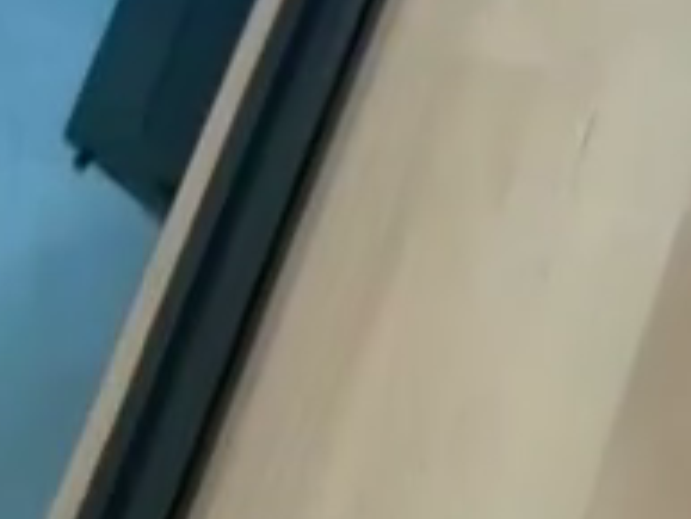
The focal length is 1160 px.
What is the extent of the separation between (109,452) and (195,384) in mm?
28

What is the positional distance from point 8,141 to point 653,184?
1153 mm

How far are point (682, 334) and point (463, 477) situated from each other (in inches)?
2.64

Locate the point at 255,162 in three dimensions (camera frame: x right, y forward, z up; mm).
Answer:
(-23, 322, 25)

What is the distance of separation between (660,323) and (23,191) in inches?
44.47

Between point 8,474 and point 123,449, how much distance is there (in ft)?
3.19

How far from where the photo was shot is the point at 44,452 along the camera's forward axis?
1.21 m

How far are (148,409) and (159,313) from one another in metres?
0.03

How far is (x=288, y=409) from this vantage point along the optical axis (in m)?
0.31

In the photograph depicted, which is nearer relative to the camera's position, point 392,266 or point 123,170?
point 392,266

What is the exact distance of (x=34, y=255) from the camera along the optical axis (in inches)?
51.30

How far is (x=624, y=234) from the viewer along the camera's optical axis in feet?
1.00

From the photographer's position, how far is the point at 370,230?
32.3 cm

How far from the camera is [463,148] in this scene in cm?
32.5

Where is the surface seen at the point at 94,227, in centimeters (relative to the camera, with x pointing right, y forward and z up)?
(-26.2, 129.7, 3.0)

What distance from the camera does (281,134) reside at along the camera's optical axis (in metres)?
0.33

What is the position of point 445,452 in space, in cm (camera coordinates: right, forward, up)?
(2.6, 29.6, -5.0)

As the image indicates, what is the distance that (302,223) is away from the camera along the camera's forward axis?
0.33 meters

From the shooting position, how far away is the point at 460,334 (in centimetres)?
30.6
